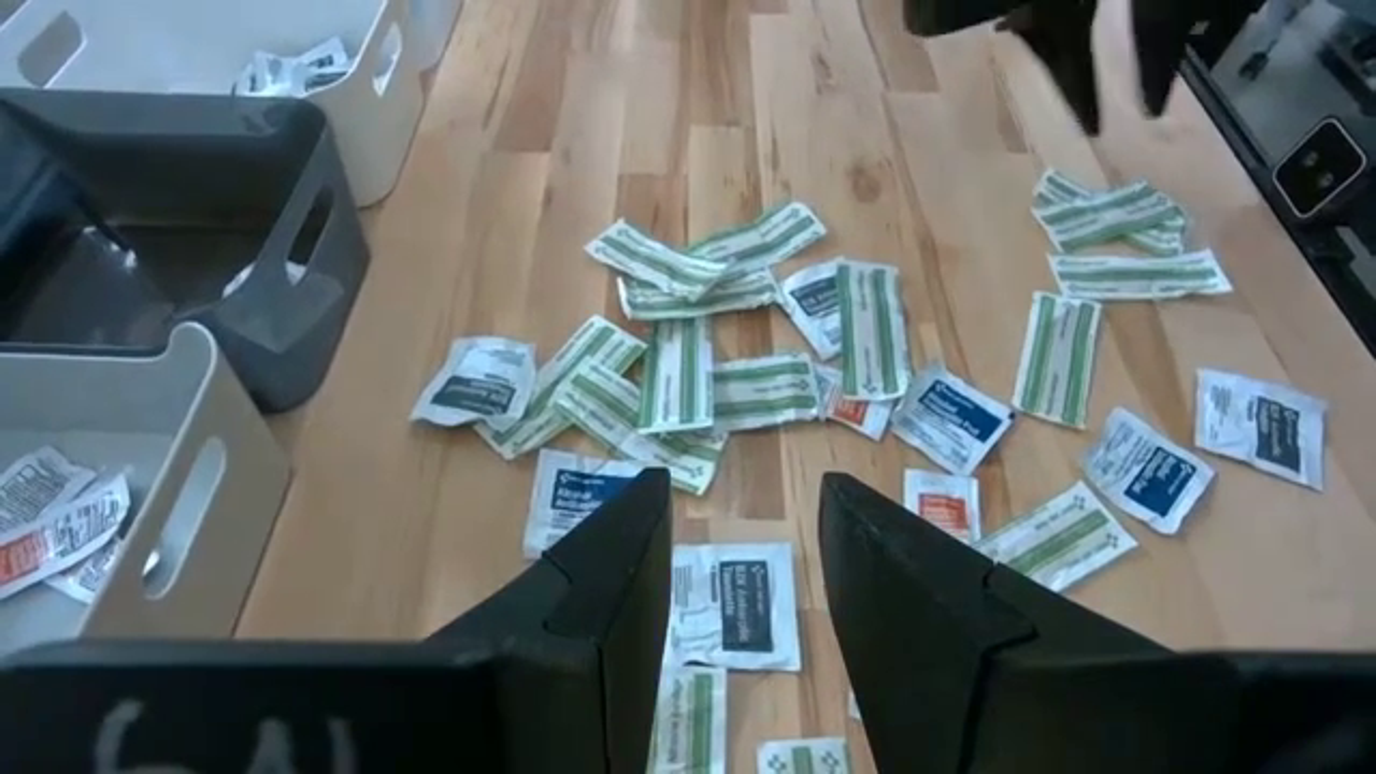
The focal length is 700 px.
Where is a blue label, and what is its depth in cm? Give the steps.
Pixel: (942, 400)
Edges: (927, 391), (993, 431)
Size in the image = sqrt((993 - 927)^2 + (431 - 391)^2) = 77 px
Actual size: about 3.6 cm
Depth = focal length * actual size / size in the image = 700 * 3.6 / 77 = 32.7 cm
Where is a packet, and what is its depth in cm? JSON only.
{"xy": [1144, 471], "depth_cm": 32.1}
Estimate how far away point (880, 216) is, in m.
0.414
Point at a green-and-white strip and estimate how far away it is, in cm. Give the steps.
Pixel: (1063, 319)
Edges: (1021, 352), (1093, 366)
Size in the image = sqrt((1093 - 1021)^2 + (366 - 352)^2) = 73 px
Actual size: about 3.6 cm
Depth = focal length * actual size / size in the image = 700 * 3.6 / 73 = 34.5 cm
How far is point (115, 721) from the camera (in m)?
0.034
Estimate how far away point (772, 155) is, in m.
0.443
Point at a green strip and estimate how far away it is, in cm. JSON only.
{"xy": [1091, 523], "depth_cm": 30.6}
